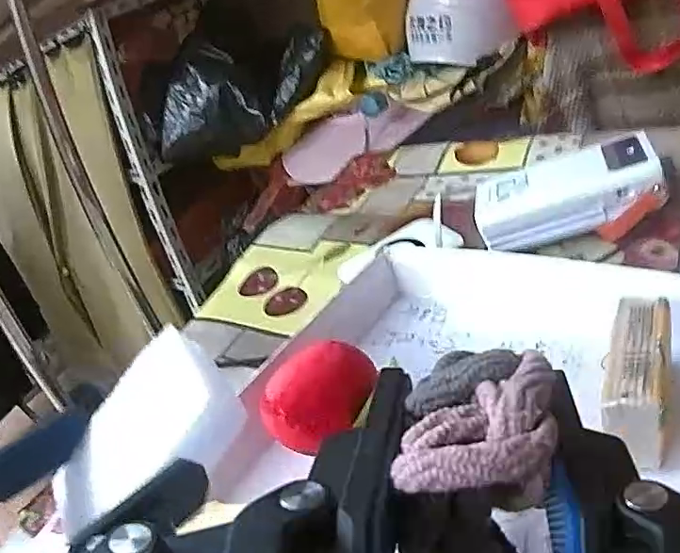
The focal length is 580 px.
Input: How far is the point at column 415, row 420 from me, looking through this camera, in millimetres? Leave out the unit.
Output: 106
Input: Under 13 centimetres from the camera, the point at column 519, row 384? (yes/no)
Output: Yes.
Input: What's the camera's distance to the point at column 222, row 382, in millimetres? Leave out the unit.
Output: 184
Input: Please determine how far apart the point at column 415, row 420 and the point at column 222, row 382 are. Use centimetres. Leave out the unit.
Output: 9.4
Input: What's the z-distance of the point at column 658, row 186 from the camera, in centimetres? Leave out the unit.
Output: 36.5
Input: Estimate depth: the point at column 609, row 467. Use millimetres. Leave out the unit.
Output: 84
